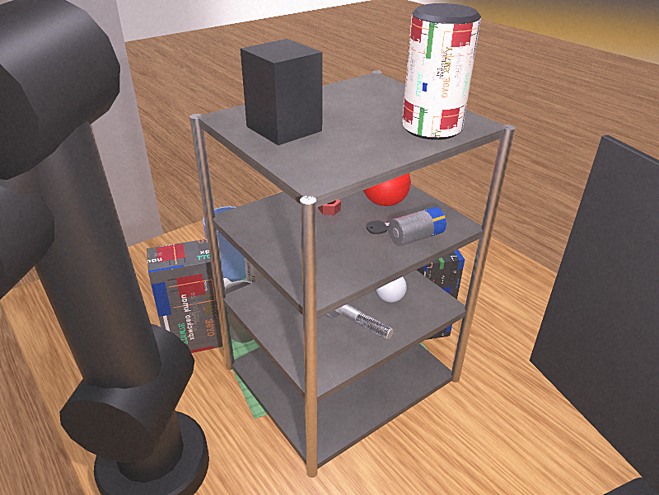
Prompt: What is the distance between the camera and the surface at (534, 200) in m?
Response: 2.730 m

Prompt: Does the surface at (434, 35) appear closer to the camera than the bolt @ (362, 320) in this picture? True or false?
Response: true

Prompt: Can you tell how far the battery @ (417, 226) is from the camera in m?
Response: 0.639 m

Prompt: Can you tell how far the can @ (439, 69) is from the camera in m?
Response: 0.532 m

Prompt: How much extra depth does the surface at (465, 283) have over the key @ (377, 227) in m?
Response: 0.361 m

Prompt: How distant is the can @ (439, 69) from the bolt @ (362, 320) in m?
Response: 0.327 m

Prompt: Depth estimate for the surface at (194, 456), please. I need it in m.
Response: 0.699 m

